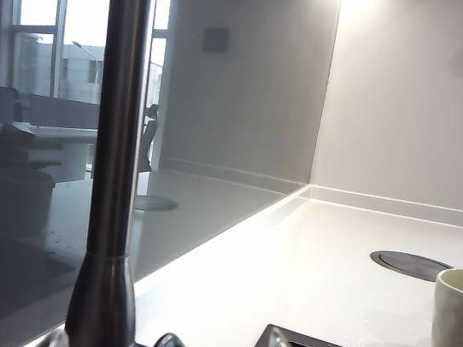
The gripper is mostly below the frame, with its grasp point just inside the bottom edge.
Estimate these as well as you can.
Input: What lateral offset separates the mug @ x=450, y=332 from the gripper's fingertips in inches? Tell me briefly.
Output: Looks like 10.2 in right.
Input: From the tips of the fingers, how far forward along the approach axis is the mug @ x=450, y=332 in inches? Tell me briefly.
Output: The mug @ x=450, y=332: 8.4 in.
